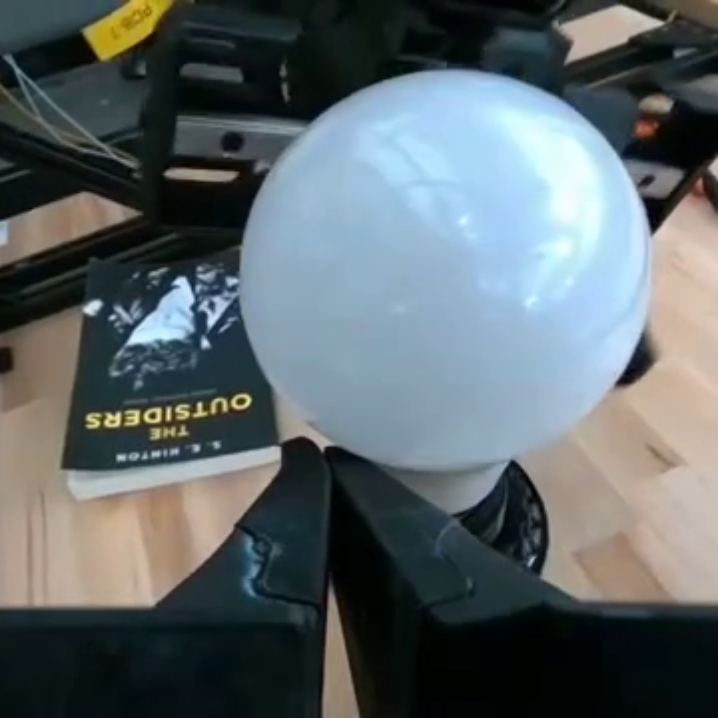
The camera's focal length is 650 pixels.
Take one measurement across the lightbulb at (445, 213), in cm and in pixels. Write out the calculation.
Physical span ≈ 5.8 cm
Edges: (445, 70), (445, 471)
Span in pixels = 471 - 70 = 401 px
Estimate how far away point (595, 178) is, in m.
0.084
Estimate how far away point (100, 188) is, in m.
0.504
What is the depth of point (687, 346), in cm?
41.2
